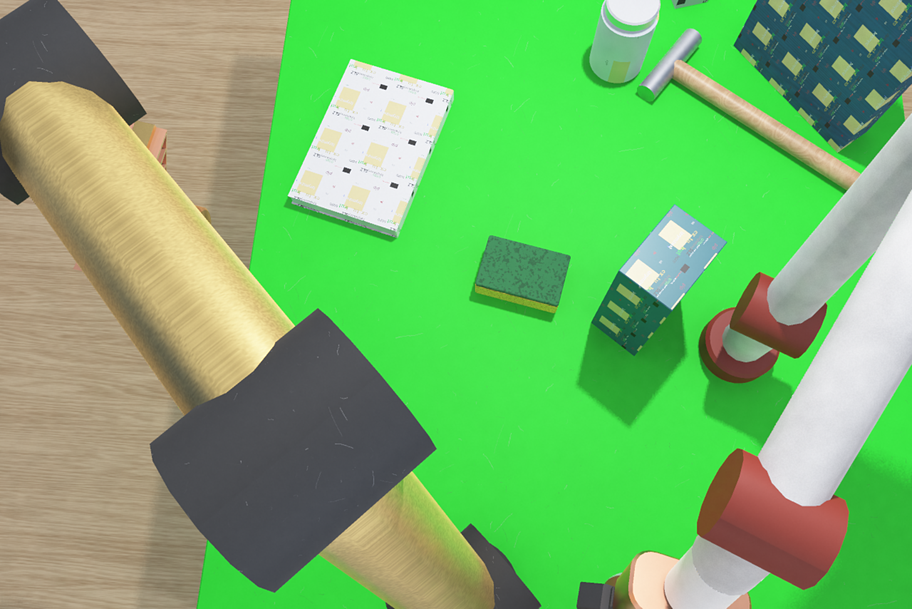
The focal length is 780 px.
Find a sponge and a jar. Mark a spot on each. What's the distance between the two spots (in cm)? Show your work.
Sponge: pixel (522, 274), depth ≈ 91.5 cm
Jar: pixel (623, 38), depth ≈ 93.7 cm
Offset in the image plane ≈ 30.8 cm
Depth offset = 93.7 − 91.5 = 2.2 cm
Total distance = √(offset in the image plane² + depth offset²) = √(30.8² + 2.2²) = 30.9 cm
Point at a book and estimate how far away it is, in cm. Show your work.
Position in the image: (372, 147)
Opposite edges: (320, 125), (425, 168)
Size in the image = √((425 − 320)² + (168 − 125)²) = 113 px
Physical size ≈ 14.6 cm
Distance = focal length × physical size / size in the image = 780 × 14.6 / 113 = 100.8 cm
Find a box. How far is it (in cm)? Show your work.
Position in the image: (656, 279)
Opposite edges: (629, 258), (681, 299)
Size in the image = √((681 − 629)² + (299 − 258)²) = 66 px
Physical size ≈ 6.3 cm
Distance = focal length × physical size / size in the image = 780 × 6.3 / 66 = 74.5 cm
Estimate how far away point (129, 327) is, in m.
0.388
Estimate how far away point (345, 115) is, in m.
0.994
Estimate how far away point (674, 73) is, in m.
1.011
